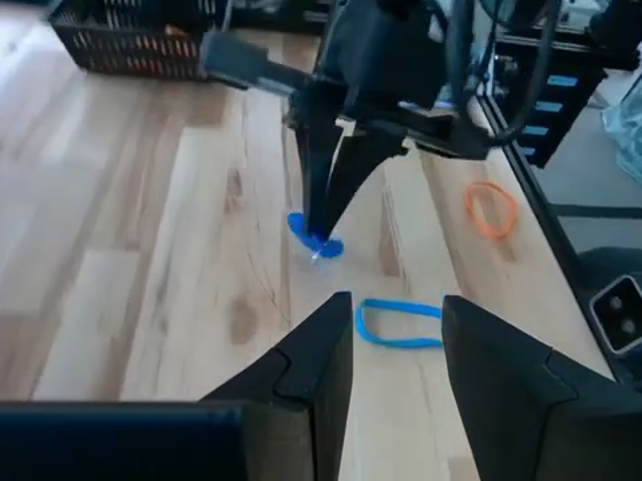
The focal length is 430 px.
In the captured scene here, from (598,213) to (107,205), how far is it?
1.928 meters

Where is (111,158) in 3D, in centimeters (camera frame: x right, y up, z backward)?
(-17.2, 6.8, -37.3)

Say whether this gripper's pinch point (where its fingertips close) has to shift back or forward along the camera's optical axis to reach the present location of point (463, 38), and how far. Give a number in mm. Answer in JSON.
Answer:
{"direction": "forward", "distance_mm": 97}

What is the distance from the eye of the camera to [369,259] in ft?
1.077

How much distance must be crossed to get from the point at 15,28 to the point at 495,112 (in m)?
0.528

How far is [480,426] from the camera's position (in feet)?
0.260

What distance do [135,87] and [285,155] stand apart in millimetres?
172

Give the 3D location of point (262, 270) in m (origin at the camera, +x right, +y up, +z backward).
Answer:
(-0.041, -0.022, -0.314)

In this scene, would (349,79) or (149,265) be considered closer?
(349,79)

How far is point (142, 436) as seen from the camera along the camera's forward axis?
0.118 feet

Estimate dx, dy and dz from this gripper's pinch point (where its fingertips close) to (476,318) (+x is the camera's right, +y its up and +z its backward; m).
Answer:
(0.012, 0.004, 0.022)

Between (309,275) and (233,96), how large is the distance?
0.233 m

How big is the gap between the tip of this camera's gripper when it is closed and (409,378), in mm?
179

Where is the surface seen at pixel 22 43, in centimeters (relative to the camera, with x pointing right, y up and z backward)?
(-30.4, 20.2, -46.7)

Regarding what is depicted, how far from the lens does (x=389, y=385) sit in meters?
0.266

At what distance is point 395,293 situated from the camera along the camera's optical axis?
31.1 centimetres

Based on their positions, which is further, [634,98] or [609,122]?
[609,122]

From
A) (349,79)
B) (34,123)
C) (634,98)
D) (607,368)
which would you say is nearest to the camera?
(349,79)

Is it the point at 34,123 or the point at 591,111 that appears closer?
the point at 34,123

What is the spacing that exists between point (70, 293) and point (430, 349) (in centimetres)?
23.6

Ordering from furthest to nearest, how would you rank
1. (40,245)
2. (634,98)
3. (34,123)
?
1. (634,98)
2. (34,123)
3. (40,245)

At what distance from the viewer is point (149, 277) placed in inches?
11.89

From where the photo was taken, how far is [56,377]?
25.4 centimetres

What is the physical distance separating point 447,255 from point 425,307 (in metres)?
0.058

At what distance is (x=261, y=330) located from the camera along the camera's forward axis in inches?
11.16

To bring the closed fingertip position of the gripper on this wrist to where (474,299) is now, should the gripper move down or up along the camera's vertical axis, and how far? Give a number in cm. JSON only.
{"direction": "down", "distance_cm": 2.4}

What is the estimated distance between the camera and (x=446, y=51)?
8.27 inches
